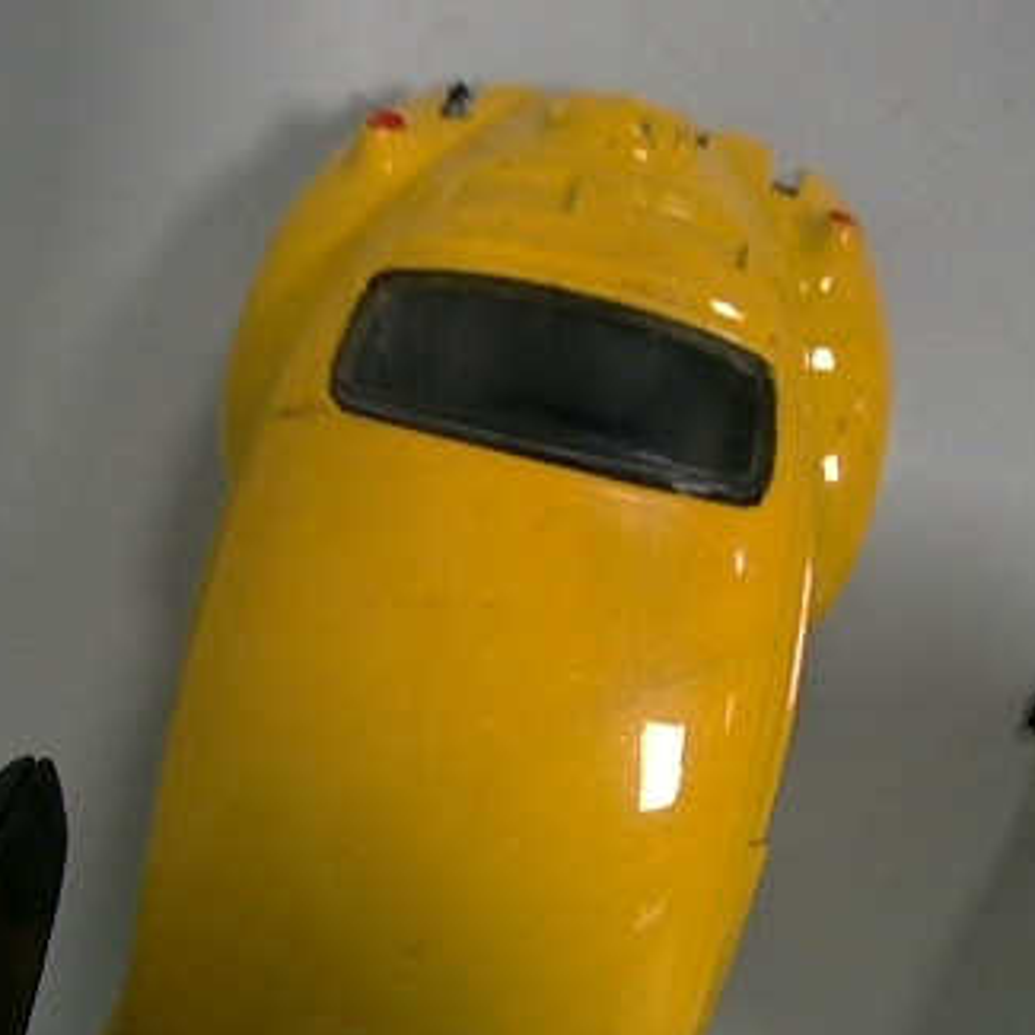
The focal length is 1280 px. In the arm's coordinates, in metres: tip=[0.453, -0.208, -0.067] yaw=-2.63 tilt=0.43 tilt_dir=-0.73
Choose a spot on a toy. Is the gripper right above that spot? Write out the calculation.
Toy: at (523, 705)
Spot straight below the gripper: (553, 766)
Gap right in the image ≈ 0.000 m
Gap up in the image ≈ 0.014 m
Image right, in the arm's axes = (cos(yaw), sin(yaw)) = (cos(-2.63), sin(-2.63)) = (-0.872, -0.490)
Image up, in the arm's axes = (-sin(yaw), cos(yaw)) = (0.490, -0.872)
Move = gap right × image right + gap up × image up = 0.000 × (-0.872, -0.490) + 0.014 × (0.490, -0.872) = (0.007, -0.012) m
Goal = tip + move = (0.453, -0.208) + (0.007, -0.012) = (0.460, -0.220) m
Length of the move = √(0.007² + (-0.012)²) = 0.014 m
Lined up (within 0.02 m)? 0.014 < 0.02, so yes
